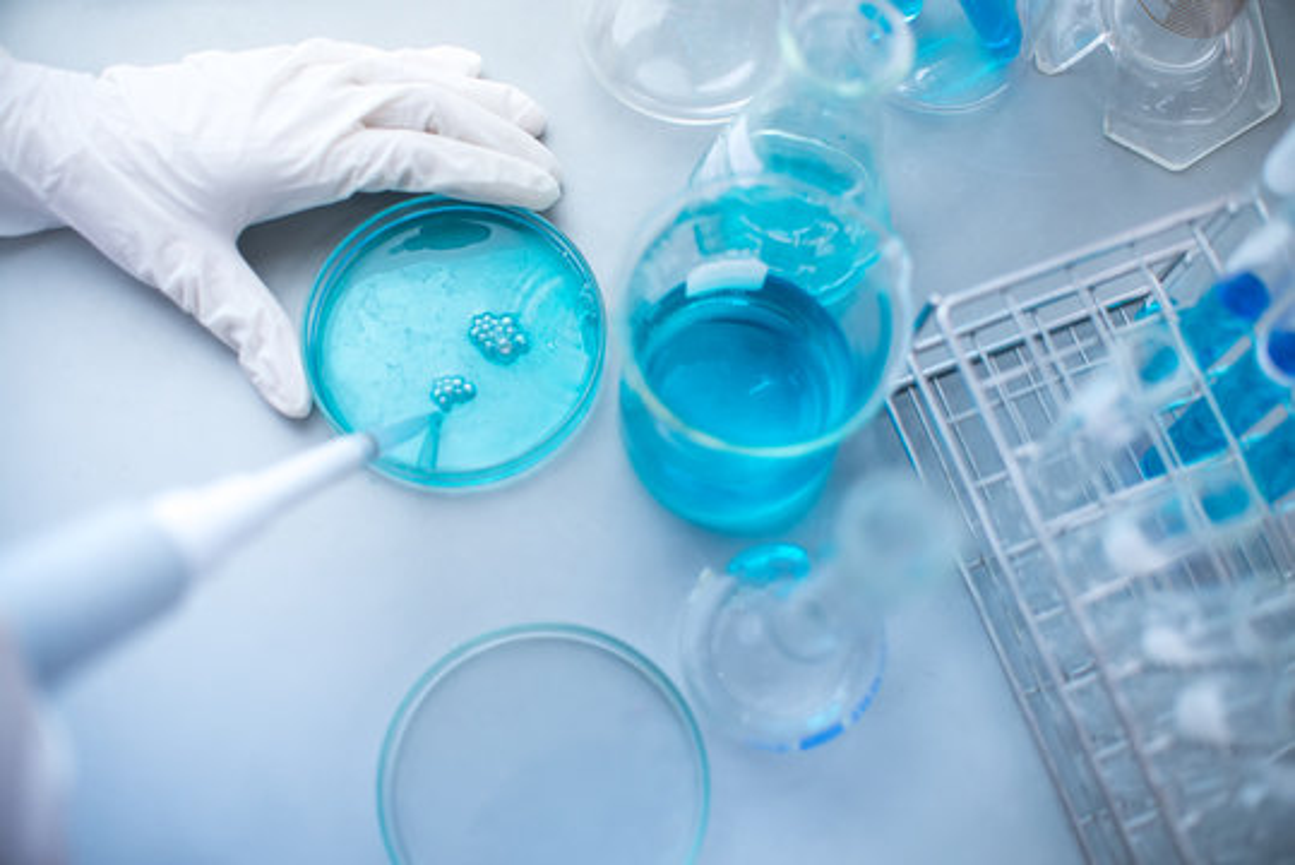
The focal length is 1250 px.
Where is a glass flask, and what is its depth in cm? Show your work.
Pixel: (813, 618)
Opposite edges: (707, 722), (940, 498)
Apparent size = sqrt((940 - 707)**2 + (722 - 498)**2) = 323 px
Real size ~ 8.3 cm
Depth = focal length * real size / apparent size = 1250 * 8.3 / 323 = 32.1 cm
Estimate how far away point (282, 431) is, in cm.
34.9
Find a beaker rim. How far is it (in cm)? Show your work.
Pixel: (798, 191)
Opposite edges: (621, 299), (911, 320)
Apparent size = sqrt((911 - 621)**2 + (320 - 299)**2) = 291 px
Real size ~ 7.0 cm
Depth = focal length * real size / apparent size = 1250 * 7.0 / 291 = 30.1 cm
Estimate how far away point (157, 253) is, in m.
0.35
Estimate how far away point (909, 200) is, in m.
0.38
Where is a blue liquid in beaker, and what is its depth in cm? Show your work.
Pixel: (738, 402)
Opposite edges: (709, 525), (770, 277)
Apparent size = sqrt((770 - 709)**2 + (525 - 277)**2) = 255 px
Real size ~ 6.8 cm
Depth = focal length * real size / apparent size = 1250 * 6.8 / 255 = 33.3 cm
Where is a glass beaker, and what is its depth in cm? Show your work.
Pixel: (755, 347)
Opposite edges: (702, 525), (803, 183)
Apparent size = sqrt((803 - 702)**2 + (525 - 183)**2) = 357 px
Real size ~ 9.4 cm
Depth = focal length * real size / apparent size = 1250 * 9.4 / 357 = 32.9 cm
